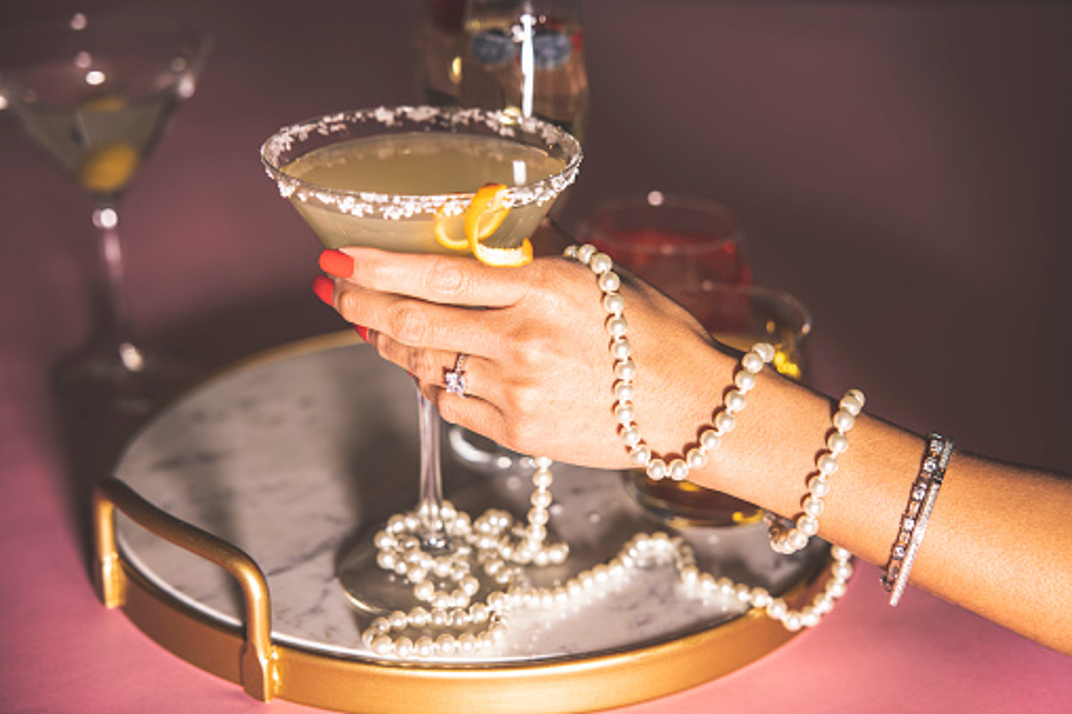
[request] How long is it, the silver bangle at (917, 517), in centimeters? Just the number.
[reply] 5.8
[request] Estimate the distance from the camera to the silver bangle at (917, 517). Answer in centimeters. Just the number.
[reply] 62.2
